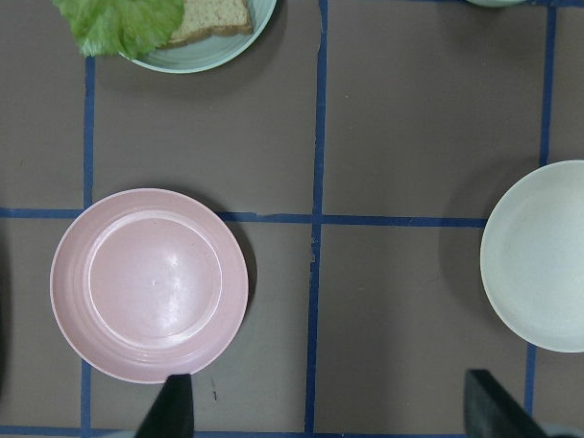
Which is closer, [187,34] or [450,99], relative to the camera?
[187,34]

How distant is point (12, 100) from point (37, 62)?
0.157 ft

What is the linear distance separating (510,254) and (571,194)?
0.300 ft

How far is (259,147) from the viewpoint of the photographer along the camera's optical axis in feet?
1.55

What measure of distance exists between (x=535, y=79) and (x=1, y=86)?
566 millimetres

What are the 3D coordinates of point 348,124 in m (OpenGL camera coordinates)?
(0.060, 0.101, -0.473)

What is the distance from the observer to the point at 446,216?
0.48 metres

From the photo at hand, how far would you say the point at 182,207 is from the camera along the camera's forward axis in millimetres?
464

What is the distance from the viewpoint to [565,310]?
48.3 centimetres

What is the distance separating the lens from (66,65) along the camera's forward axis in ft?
1.52

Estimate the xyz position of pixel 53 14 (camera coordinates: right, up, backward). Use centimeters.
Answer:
(-24.9, 21.3, -46.1)

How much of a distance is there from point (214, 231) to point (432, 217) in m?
0.23

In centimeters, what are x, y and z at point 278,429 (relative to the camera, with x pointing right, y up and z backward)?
(-1.5, -23.2, -48.8)

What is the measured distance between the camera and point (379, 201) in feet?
1.57

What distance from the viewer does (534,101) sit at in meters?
0.48

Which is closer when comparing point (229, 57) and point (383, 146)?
point (229, 57)

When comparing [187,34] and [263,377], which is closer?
[187,34]

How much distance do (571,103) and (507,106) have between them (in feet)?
0.23

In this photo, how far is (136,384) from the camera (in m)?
0.48

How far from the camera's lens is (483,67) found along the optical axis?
0.47m

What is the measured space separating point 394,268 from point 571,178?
21.0 cm
